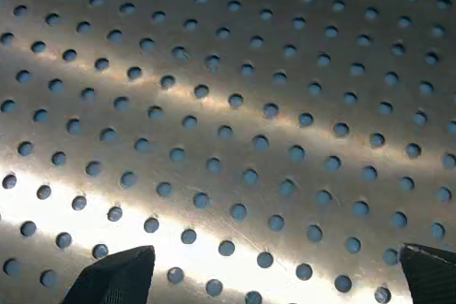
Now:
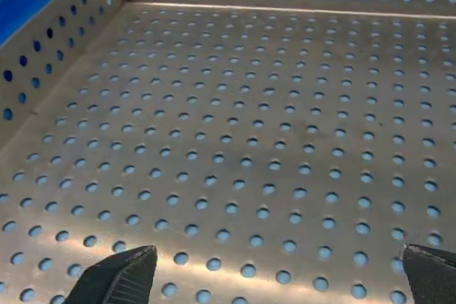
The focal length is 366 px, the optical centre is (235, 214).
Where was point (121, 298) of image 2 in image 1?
on the gripper
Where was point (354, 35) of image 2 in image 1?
out of view
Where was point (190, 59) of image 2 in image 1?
out of view
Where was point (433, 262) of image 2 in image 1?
on the gripper
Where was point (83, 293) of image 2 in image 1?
on the gripper
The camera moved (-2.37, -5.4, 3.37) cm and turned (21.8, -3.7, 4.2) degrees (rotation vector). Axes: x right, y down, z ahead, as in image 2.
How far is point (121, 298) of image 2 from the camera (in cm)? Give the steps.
In image 1: it moves with the camera, so can't triangulate
Estimated depth ~ 7.8 cm
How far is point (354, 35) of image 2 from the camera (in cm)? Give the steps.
In image 1: out of view, so can't triangulate
Estimated depth ~ 32.6 cm
